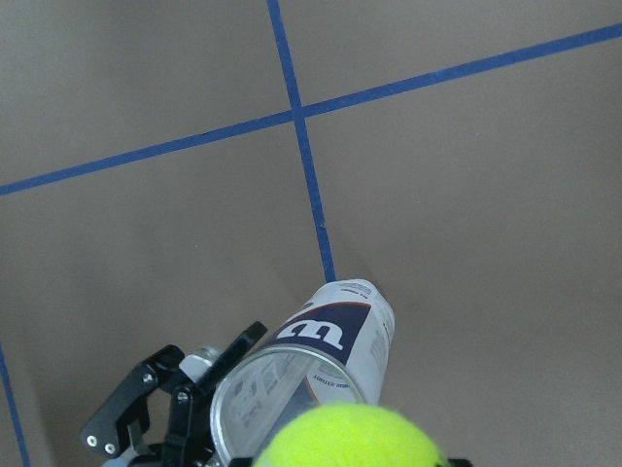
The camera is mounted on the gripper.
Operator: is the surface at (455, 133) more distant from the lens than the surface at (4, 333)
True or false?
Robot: False.
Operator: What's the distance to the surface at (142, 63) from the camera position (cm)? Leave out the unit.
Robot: 43.5
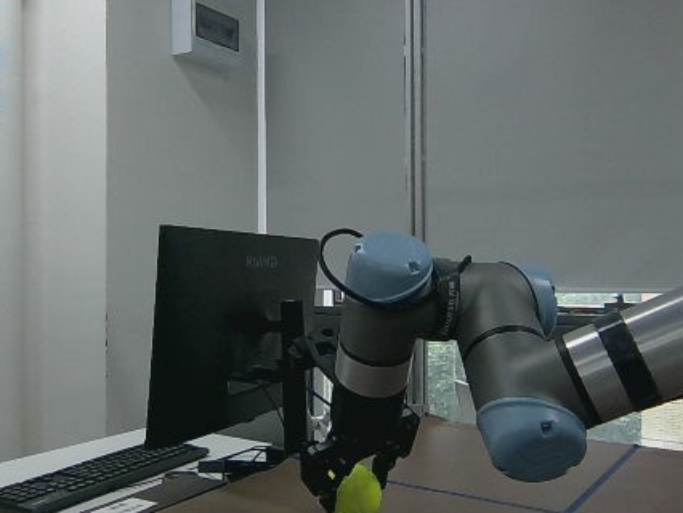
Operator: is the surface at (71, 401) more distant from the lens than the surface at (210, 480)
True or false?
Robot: True.
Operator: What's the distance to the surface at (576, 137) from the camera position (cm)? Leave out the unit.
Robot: 236.2
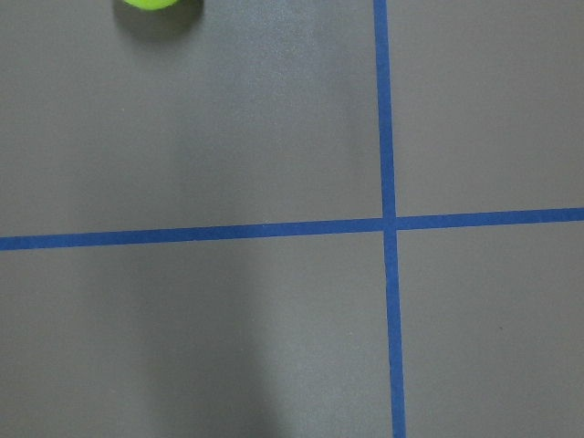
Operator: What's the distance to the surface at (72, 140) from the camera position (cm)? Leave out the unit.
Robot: 32.0
